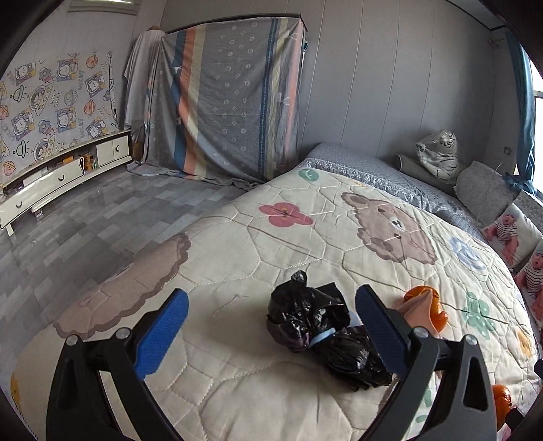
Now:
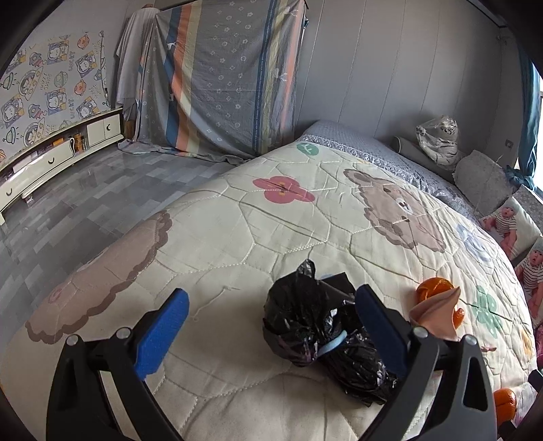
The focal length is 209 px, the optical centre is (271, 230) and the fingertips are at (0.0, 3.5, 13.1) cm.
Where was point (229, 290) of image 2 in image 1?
[240, 298]
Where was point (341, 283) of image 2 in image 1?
[330, 290]
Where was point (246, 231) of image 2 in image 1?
[253, 251]
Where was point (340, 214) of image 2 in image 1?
[335, 234]
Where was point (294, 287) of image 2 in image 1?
[290, 290]
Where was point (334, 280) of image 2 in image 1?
[325, 287]
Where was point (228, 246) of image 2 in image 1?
[238, 262]
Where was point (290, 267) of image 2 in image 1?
[288, 278]
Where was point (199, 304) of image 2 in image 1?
[215, 308]
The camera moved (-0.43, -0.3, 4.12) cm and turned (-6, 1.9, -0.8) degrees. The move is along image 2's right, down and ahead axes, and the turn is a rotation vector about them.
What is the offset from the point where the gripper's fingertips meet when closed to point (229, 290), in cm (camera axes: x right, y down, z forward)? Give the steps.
Match in image 1: (240, 298)
Lens distortion: too large to triangulate
Depth by eye ≈ 15.3 cm
Right of the camera ≈ -3.3 cm
Down from the camera ≈ 4.6 cm
From the fingertips = (right, down, depth) - fingertips = (-3.3, 4.6, 15.3) - (0.0, 3.5, 13.1) = (-3.3, 1.1, 2.2) cm
Between the fingers? no
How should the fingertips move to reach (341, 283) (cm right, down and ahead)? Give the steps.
Match in image 1: (330, 290)
Lens distortion: small
With the camera's turn undone = (330, 290) rotated by (6, -1.9, 0.8) degrees = (321, 267)
Shift in x = 321 - 341 = -20 px
Pixels from centre = 321 - 271 = 50 px
Depth = (focal length × move right - pixels from centre × move ahead) / shift = (209 × (-0.43) - 50 × 4.12) / (-20) = (-89.87 - 206) / (-20) = -295.87 / (-20) = 14.8 cm
Right of the camera ≈ 5.3 cm
Down from the camera ≈ 4.0 cm
From the fingertips = (right, down, depth) - fingertips = (5.3, 4.0, 14.8) - (0.0, 3.5, 13.1) = (5.3, 0.5, 1.7) cm
Between the fingers? no
